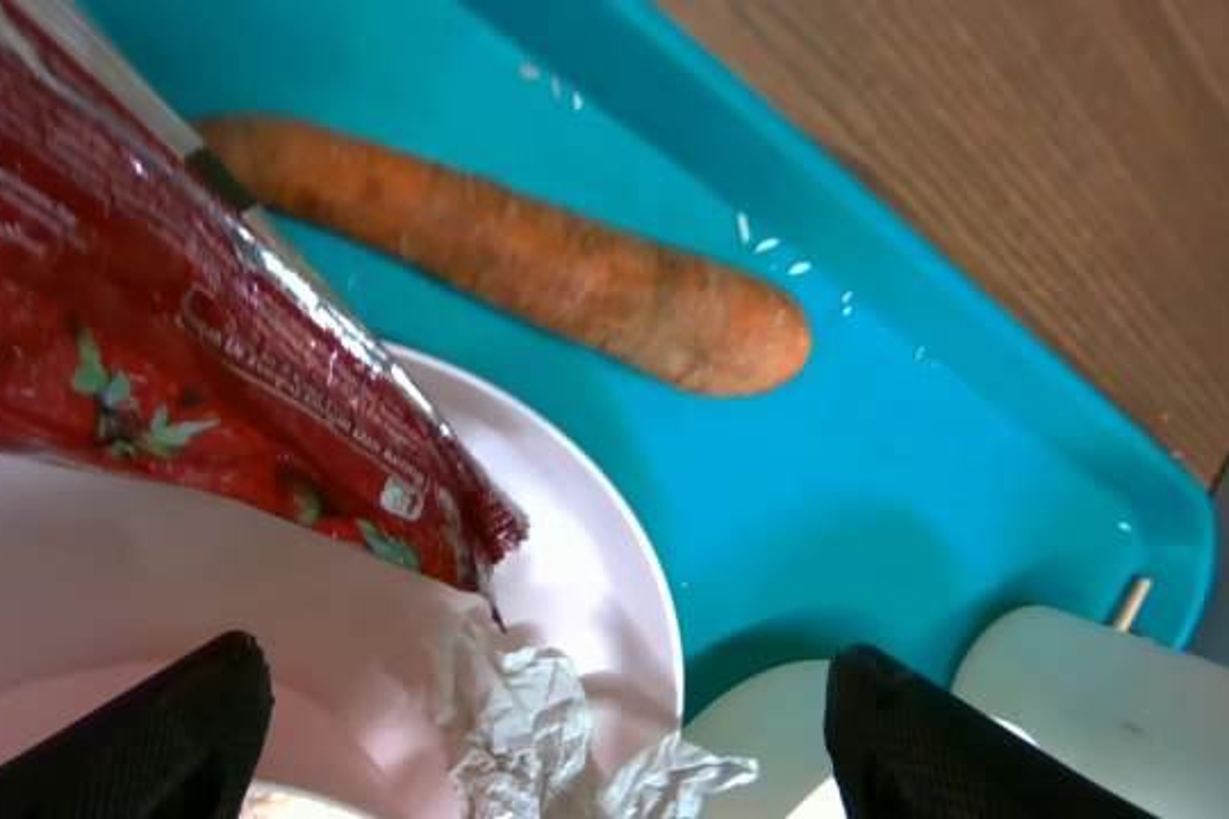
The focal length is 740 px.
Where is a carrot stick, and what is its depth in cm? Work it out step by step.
Position in the image: (697, 321)
Edge pixels: (482, 297), (519, 194)
Span in the image = √((519 − 482)² + (297 − 194)²) = 109 px
Physical span ≈ 1.9 cm
Depth = focal length × physical span ÷ span in the image = 740 × 1.9 ÷ 109 = 12.9 cm
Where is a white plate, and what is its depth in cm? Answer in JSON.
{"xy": [30, 578], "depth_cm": 12.5}
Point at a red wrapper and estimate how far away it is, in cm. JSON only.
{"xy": [76, 319], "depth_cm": 8.8}
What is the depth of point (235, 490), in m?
0.099
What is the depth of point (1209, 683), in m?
0.190
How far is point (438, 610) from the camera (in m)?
0.155
